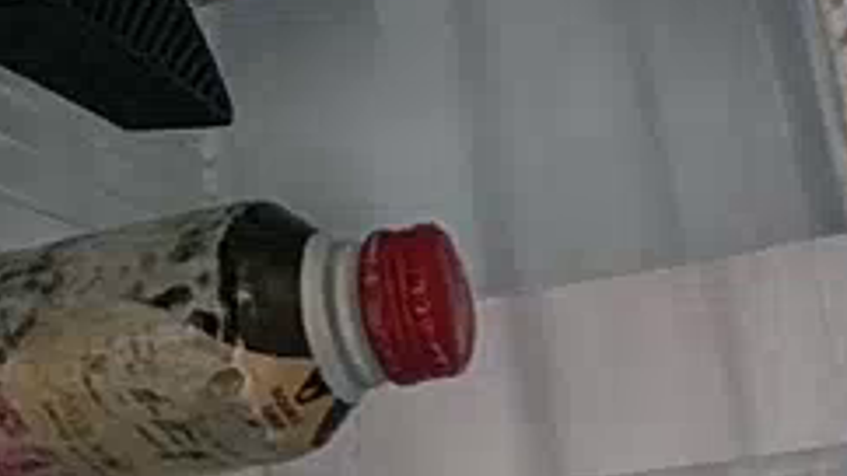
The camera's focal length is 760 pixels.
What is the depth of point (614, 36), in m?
0.35
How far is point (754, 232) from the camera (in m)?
0.33
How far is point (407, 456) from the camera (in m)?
0.33
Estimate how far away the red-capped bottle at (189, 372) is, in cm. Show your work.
Real size ≈ 6.3 cm
Edges: (164, 217), (206, 473)
Size in the image = sqrt((206 - 164)^2 + (473 - 217)^2) = 259 px
Distance from the camera = focal length * real size / size in the image = 760 * 6.3 / 259 = 18.5 cm
